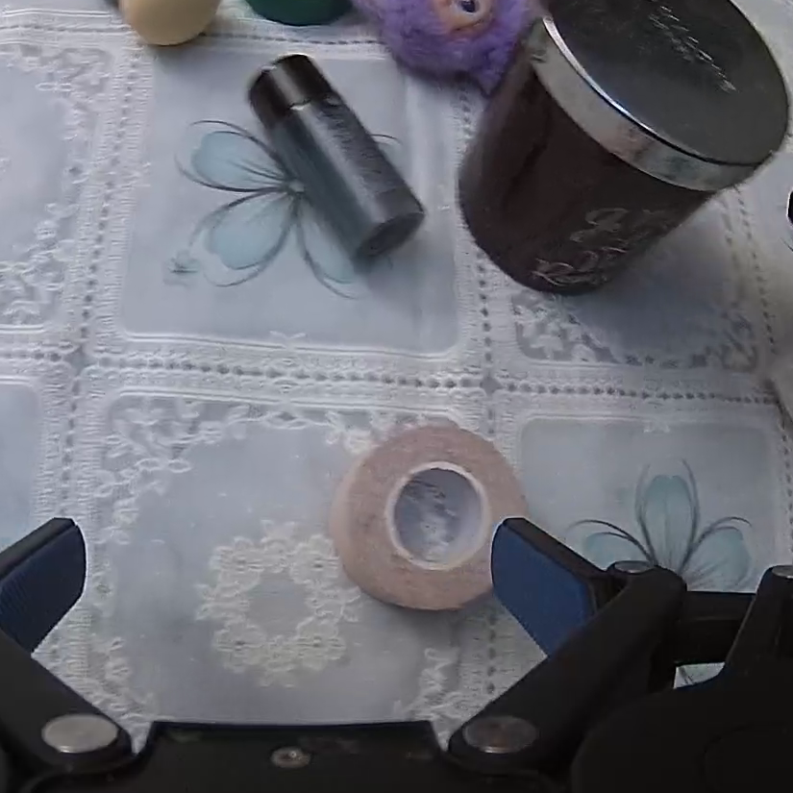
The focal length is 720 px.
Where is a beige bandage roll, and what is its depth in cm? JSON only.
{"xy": [418, 509], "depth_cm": 20.4}
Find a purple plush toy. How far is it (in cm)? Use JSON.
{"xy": [439, 2], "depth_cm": 22.8}
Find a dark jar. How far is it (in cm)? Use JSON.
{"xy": [642, 97], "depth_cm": 14.7}
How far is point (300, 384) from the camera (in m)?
0.213
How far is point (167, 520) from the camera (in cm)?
19.7
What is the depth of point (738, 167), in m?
0.146
